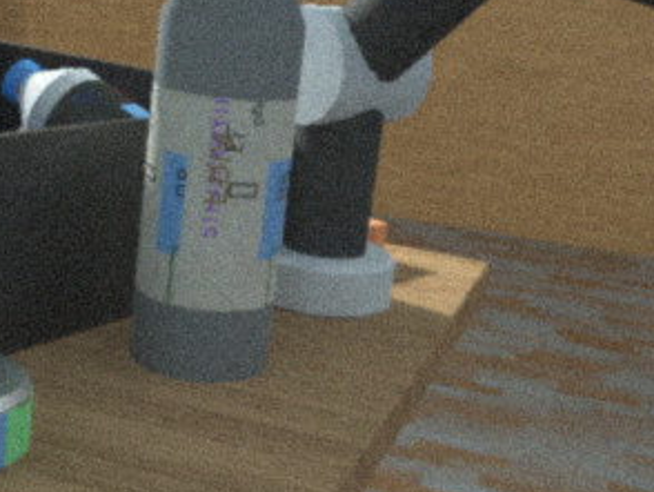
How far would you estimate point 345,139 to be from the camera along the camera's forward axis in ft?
2.644

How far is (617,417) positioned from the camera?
2611 millimetres

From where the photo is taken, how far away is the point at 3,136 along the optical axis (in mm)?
639

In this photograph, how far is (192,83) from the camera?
0.644m

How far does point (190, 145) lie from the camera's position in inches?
25.61

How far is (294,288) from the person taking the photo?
0.811m

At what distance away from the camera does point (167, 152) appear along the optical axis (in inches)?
25.91
